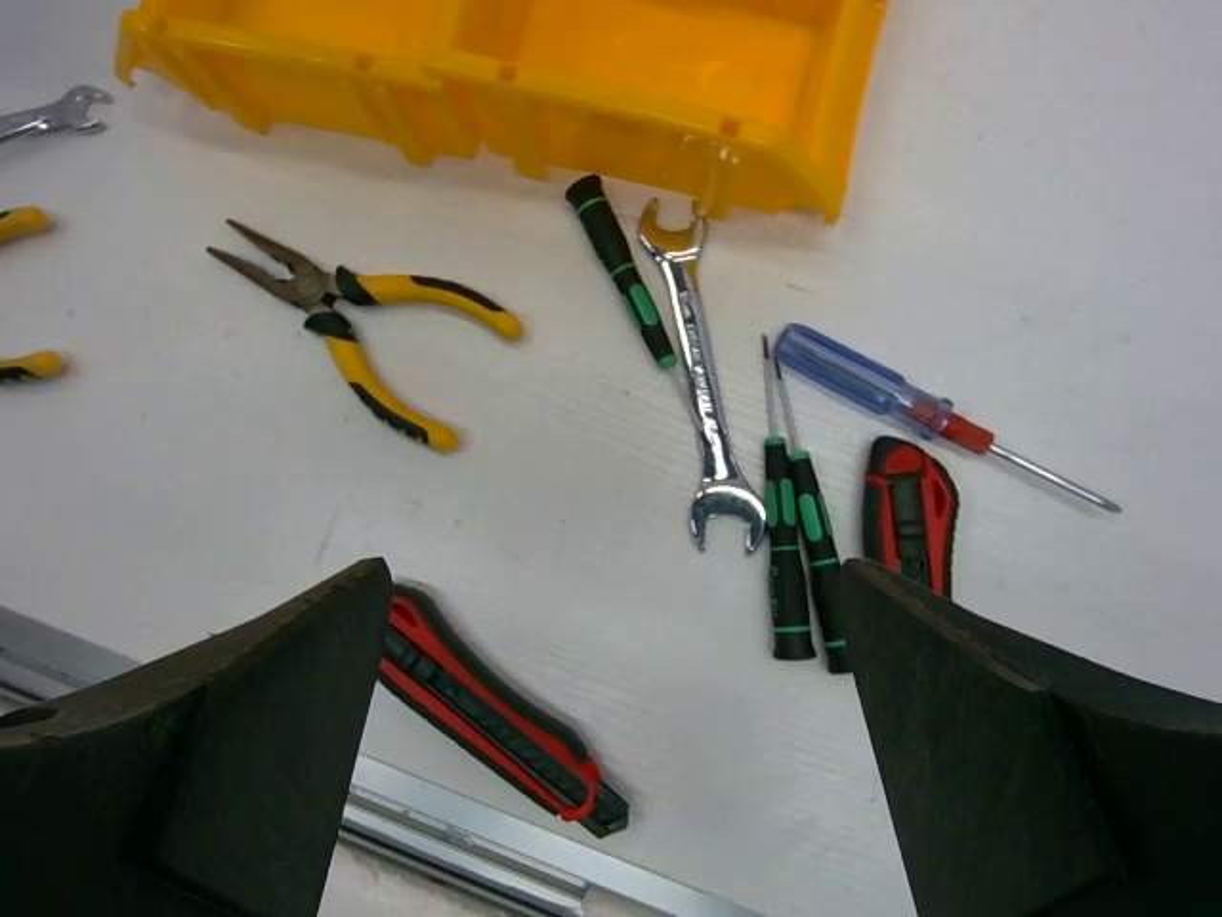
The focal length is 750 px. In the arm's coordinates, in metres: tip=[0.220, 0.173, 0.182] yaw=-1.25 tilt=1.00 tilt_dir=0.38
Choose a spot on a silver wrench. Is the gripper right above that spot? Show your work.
Silver wrench: pixel (701, 413)
Going straight down, the gripper lands at: (653, 580)
Error right in the picture ~ 0.024 m
Error up in the picture ~ 0.075 m
Picture right, in the arm's axes = (cos(yaw), sin(yaw)) = (cos(-1.25), sin(-1.25)) = (0.315, -0.949)
Picture up, in the arm's axes = (-sin(yaw), cos(yaw)) = (0.949, 0.315)
Move = error right * picture right + error up * picture up = 0.024 * (0.315, -0.949) + 0.075 * (0.949, 0.315) = (0.079, 0.001) m
Goal = tip + move = (0.220, 0.173) + (0.079, 0.001) = (0.299, 0.174) m
Distance to move = sqrt(0.079**2 + 0.001**2) = 0.079 m
Lined up (within 0.02 m)? 0.079 >= 0.02, so no
